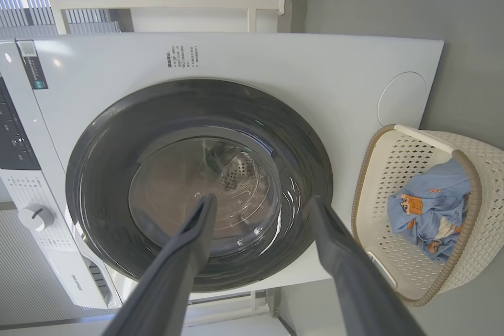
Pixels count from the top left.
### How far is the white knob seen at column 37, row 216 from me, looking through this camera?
40.0 centimetres from the camera.

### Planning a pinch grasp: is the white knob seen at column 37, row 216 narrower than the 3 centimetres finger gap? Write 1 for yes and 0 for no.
0

